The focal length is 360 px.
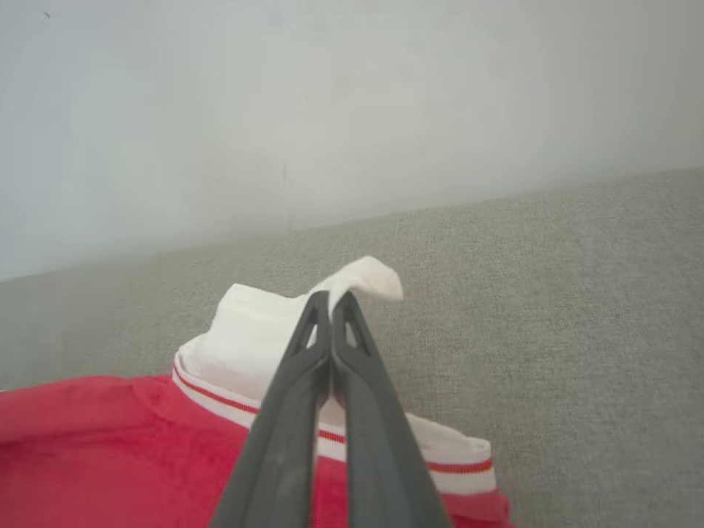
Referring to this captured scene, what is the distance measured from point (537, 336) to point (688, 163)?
387 mm

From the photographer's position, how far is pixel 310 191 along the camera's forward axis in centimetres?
49.4

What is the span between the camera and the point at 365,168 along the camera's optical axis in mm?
464

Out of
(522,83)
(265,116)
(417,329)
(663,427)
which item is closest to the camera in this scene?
(663,427)

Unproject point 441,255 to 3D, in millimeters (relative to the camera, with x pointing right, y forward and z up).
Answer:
(66, 269, 6)

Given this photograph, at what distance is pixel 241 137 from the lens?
0.46m

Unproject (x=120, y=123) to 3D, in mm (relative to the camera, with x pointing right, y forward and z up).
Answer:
(-296, 462, 179)

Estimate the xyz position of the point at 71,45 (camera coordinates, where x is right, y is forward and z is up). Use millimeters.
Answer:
(-318, 407, 248)

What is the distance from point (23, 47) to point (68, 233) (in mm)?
287

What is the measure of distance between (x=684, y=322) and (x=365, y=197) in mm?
363

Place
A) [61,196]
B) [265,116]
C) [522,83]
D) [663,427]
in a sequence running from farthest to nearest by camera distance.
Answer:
[61,196]
[265,116]
[522,83]
[663,427]

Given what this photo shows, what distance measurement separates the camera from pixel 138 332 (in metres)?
0.28

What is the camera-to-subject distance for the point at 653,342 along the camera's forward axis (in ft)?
0.58

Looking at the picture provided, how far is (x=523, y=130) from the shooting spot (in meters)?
0.41

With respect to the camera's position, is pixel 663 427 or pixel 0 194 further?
pixel 0 194

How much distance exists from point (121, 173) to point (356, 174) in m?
0.33

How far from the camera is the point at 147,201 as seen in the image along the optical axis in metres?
0.53

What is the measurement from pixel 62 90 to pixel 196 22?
20.8 cm

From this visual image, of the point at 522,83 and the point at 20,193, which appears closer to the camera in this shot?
the point at 522,83

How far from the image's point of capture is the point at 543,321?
0.662 ft

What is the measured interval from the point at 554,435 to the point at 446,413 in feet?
0.15

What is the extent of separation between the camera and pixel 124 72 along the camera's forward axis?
1.383 ft
